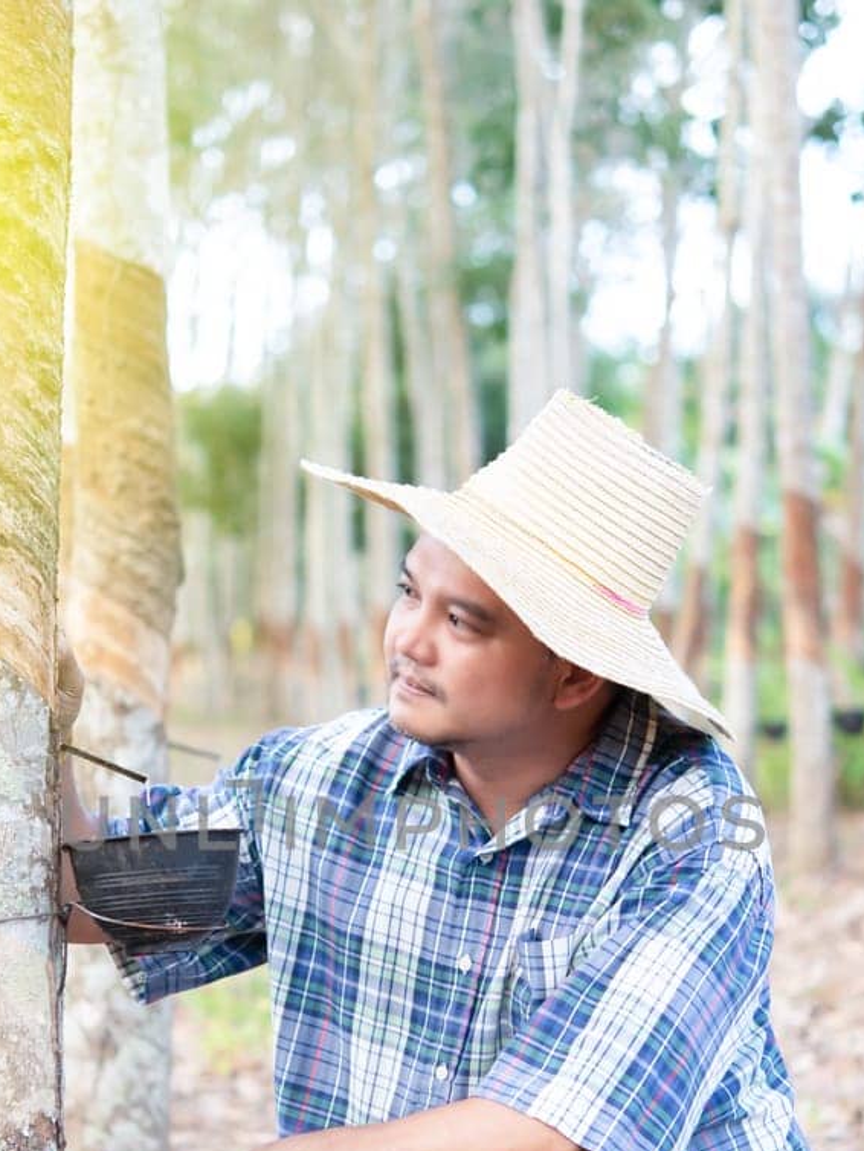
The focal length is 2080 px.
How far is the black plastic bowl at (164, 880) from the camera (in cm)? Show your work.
Opposite edges: (72, 874), (241, 856)
Actual size ≈ 20.0 cm
Apparent size = √((241 − 72)² + (874 − 856)²) = 170 px
Depth = focal length × actual size ÷ apparent size = 2080 × 20.0 ÷ 170 = 244.7 cm
